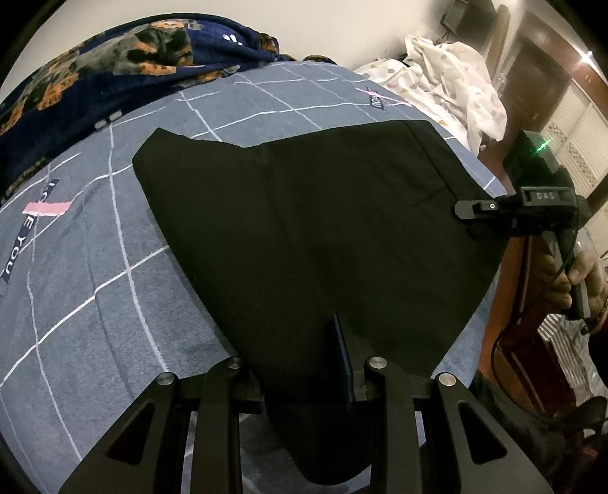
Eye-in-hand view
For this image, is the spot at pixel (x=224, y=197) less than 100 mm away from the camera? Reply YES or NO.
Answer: NO
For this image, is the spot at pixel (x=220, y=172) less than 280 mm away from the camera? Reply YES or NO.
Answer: YES
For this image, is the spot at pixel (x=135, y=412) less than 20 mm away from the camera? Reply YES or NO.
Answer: NO
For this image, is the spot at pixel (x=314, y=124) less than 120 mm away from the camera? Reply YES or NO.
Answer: NO
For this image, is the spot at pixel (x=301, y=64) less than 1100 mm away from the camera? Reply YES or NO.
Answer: YES
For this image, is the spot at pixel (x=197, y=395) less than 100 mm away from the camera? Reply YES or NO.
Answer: YES
